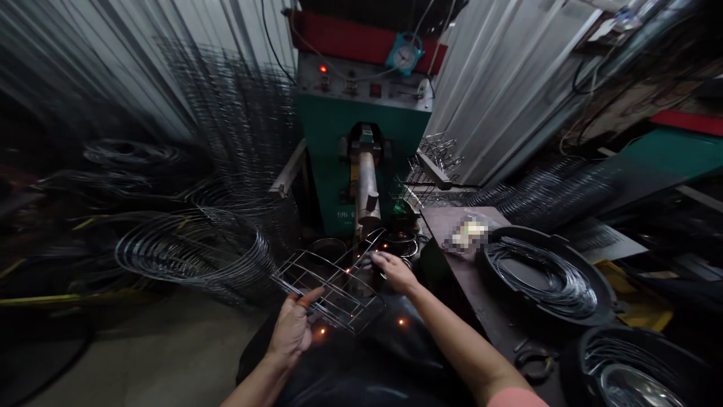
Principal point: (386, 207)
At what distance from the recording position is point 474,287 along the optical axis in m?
0.57

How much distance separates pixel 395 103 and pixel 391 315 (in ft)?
2.37

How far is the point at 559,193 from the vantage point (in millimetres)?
1029

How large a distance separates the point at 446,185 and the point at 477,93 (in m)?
1.03

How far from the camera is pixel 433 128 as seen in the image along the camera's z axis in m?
1.15

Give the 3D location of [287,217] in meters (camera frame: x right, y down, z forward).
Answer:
(-0.404, 0.054, 0.728)

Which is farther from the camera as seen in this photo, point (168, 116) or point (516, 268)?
point (168, 116)

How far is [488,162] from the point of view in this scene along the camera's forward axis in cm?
148.7

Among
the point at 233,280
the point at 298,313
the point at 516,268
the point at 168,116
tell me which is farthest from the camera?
the point at 168,116

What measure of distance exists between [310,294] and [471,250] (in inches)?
22.82

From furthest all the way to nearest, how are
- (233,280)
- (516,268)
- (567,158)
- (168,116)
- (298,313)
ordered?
(567,158) → (168,116) → (516,268) → (233,280) → (298,313)

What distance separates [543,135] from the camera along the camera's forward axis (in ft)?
4.26

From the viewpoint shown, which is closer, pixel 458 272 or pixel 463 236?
pixel 458 272

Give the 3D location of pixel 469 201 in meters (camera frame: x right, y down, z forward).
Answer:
(0.658, -0.062, 1.419)

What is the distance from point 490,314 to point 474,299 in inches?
2.24

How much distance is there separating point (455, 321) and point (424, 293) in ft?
0.24

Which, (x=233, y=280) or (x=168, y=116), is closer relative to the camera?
(x=233, y=280)

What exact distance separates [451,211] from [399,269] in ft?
1.96

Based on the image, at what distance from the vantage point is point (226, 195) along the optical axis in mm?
686

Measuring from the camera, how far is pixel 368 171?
418 millimetres

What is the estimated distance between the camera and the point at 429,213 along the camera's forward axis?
830 mm

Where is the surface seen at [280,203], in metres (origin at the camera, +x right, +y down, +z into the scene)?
(-0.371, -0.016, 0.627)

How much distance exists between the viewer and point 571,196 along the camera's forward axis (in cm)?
104.4
